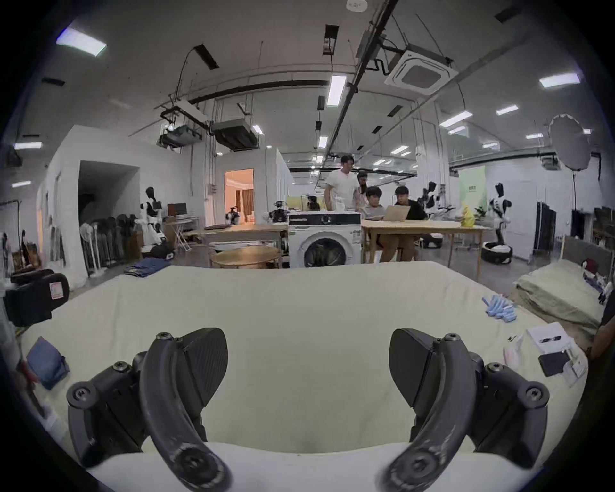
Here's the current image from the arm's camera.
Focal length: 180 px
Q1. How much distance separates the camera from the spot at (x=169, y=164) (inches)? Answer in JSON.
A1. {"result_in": 165.8}

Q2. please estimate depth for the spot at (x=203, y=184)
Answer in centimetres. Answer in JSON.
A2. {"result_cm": 518.5}

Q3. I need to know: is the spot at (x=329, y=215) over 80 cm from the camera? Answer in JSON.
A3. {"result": true}

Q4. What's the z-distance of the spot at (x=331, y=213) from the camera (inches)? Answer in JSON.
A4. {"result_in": 54.7}

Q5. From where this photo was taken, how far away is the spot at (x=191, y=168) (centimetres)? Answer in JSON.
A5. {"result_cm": 500.5}

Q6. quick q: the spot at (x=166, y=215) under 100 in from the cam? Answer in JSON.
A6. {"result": false}

